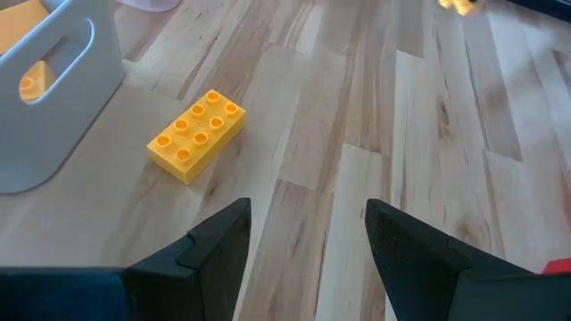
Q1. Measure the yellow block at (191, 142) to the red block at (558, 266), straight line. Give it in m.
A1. 0.28

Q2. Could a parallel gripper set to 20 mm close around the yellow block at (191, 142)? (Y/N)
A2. N

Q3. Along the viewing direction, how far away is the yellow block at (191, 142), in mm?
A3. 187

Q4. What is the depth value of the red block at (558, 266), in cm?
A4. 21

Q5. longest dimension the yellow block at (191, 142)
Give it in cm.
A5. 6

